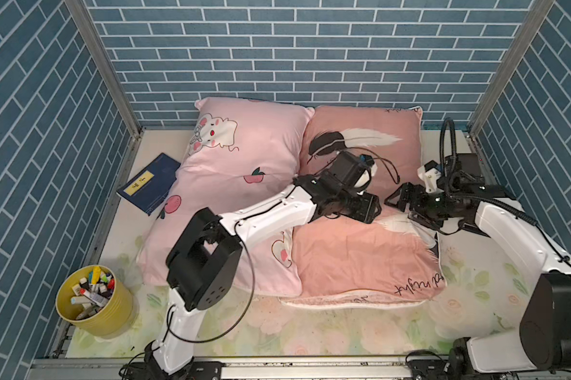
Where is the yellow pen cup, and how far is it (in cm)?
(92, 298), 73.2 cm
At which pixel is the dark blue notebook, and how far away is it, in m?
(149, 189), 1.061 m
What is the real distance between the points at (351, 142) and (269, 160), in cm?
26.2
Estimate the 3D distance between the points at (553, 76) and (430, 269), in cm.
58.2
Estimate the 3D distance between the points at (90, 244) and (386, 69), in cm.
100.7
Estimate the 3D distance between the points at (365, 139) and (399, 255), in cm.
37.5
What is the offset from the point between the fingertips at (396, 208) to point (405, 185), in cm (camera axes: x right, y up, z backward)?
-0.3, 6.3, 7.7
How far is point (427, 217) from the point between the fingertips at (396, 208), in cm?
10.4
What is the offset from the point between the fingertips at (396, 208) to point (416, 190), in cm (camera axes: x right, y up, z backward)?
1.4, 5.3, 9.7
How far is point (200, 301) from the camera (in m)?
0.502
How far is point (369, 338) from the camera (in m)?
0.809
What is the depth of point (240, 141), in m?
1.029
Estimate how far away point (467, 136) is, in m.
1.245
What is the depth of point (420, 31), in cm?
99.4
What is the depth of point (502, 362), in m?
0.568
